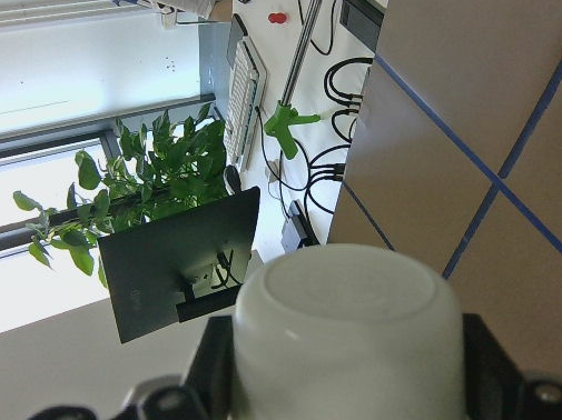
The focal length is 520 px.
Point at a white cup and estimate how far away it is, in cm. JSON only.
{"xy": [347, 328], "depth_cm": 11.1}
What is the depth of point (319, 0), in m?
0.80
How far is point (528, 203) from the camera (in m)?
0.50
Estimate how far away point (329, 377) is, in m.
0.11
